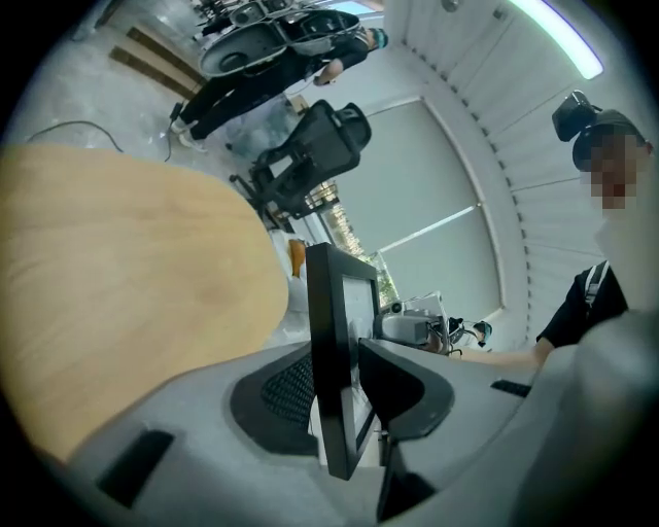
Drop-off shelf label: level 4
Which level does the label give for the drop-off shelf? The label says level 4.
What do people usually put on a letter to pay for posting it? A postage stamp
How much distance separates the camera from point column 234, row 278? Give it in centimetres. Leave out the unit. 35.8
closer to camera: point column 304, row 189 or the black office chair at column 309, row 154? black office chair at column 309, row 154
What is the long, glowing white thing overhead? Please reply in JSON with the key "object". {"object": "ceiling light"}
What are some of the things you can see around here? Wooden tabletop, mesh chair, people, window blinds, ceiling light
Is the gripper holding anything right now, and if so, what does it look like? Yes, it seems to be holding a black rectangular frame with a pale panel inside it.
